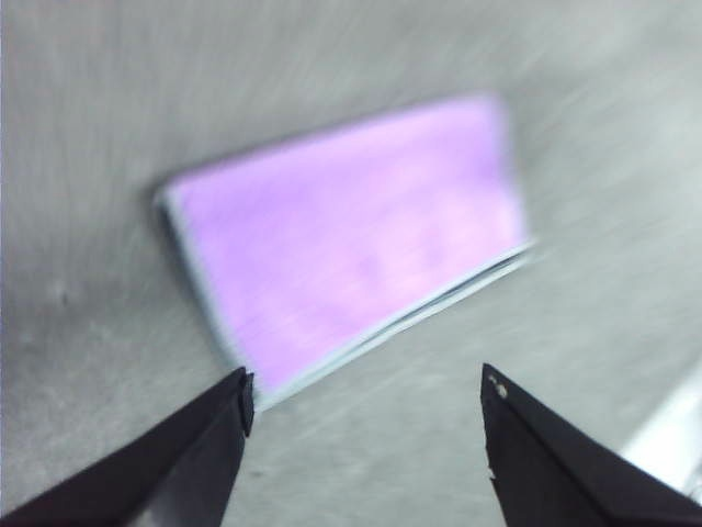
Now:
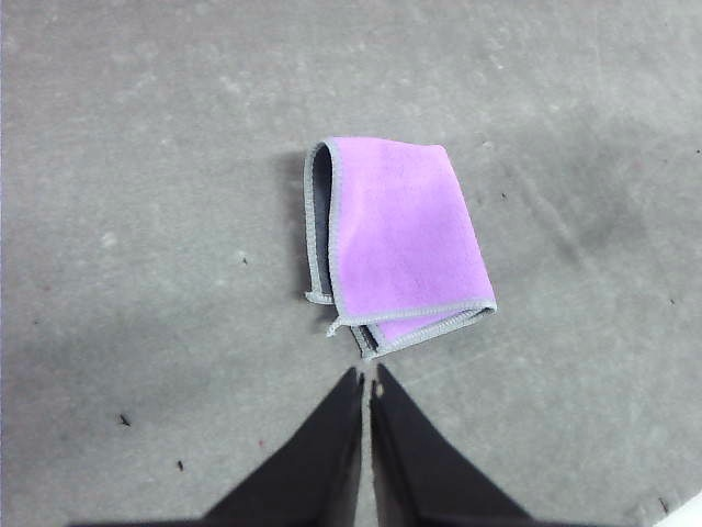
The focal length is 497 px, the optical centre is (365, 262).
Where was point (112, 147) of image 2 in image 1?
out of view
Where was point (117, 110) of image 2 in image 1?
out of view
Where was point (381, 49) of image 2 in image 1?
out of view
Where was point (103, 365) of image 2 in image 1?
out of view
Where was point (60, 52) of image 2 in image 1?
out of view
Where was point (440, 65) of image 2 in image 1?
out of view
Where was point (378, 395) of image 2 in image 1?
on the gripper
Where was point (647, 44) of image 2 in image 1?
out of view
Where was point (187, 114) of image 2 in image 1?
out of view
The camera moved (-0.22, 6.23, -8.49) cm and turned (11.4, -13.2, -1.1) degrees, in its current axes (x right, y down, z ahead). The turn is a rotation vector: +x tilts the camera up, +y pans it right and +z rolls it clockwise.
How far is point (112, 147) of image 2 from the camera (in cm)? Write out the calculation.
Same point in image 1: out of view, so can't triangulate
Depth by eye: about 32.7 cm
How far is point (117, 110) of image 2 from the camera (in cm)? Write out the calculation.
Same point in image 1: out of view, so can't triangulate
Depth by eye: about 33.7 cm
